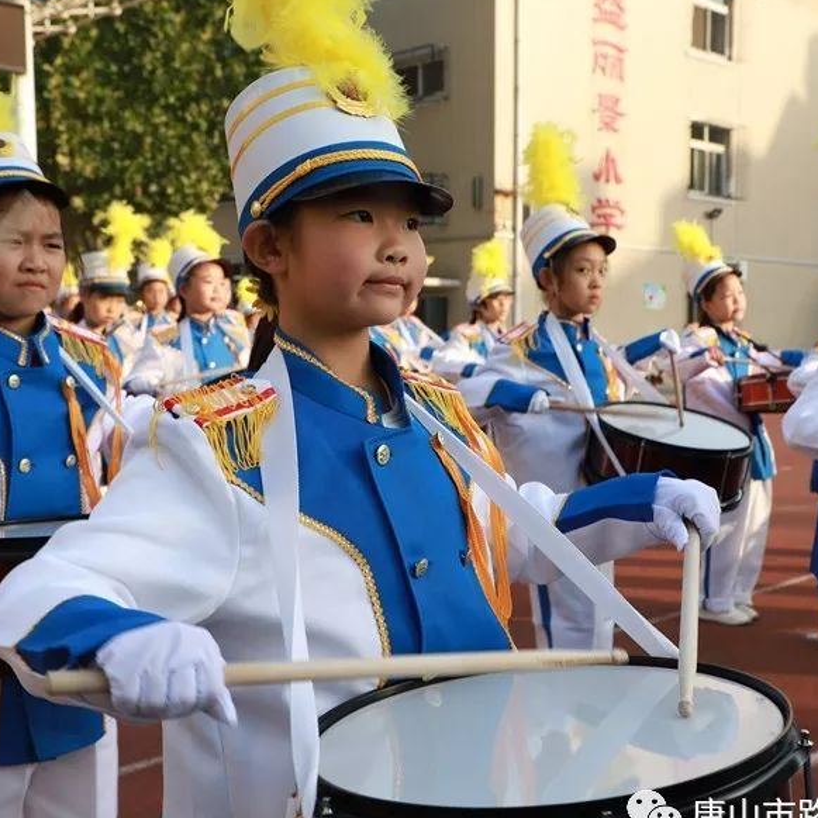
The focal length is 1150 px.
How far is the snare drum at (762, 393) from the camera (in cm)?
704.3
